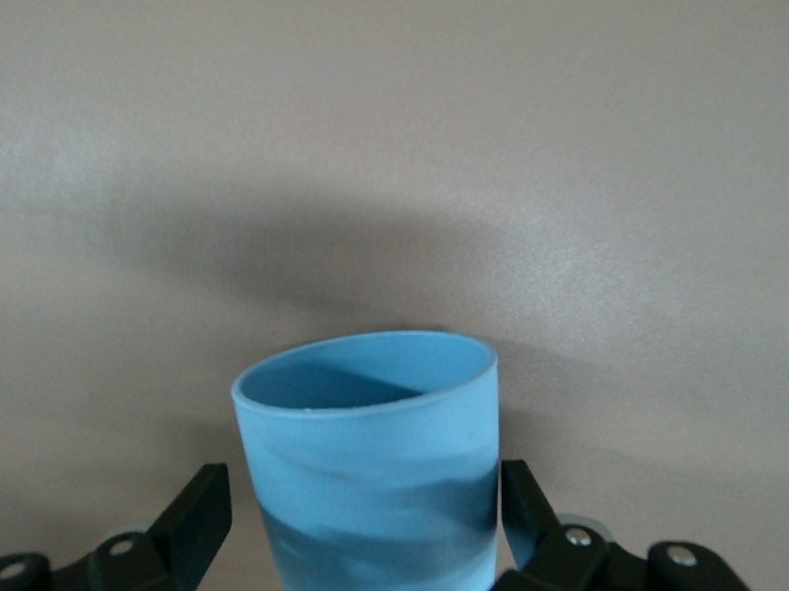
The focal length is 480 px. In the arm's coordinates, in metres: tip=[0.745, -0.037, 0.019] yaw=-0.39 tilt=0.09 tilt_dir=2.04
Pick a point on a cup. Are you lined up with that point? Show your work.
Cup: at (371, 430)
Where the gripper would land: (366, 470)
Gap right in the image ≈ 0.009 m
Gap up in the image ≈ 0.032 m
Image right, in the arm's axes = (cos(yaw), sin(yaw)) = (cos(-0.39), sin(-0.39)) = (0.925, -0.380)
Image up, in the arm's axes = (-sin(yaw), cos(yaw)) = (0.380, 0.925)
Move = gap right × image right + gap up × image up = 0.009 × (0.925, -0.380) + 0.032 × (0.380, 0.925) = (0.020, 0.026) m
Target = tip + move = (0.745, -0.037) + (0.020, 0.026) = (0.765, -0.011) m
Length of the move = √(0.020² + 0.026²) = 0.033 m
Lined up (within 0.02 m)? 0.033 ≥ 0.02, so no
